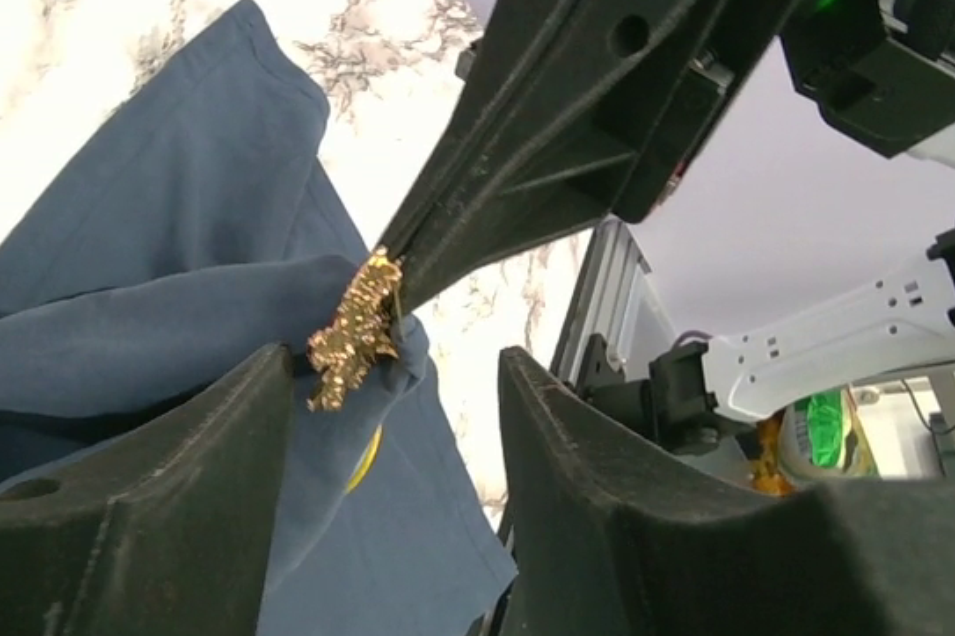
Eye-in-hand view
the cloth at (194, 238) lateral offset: left: 11 cm
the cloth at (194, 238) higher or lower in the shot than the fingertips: higher
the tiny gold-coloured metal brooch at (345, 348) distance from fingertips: 1 cm
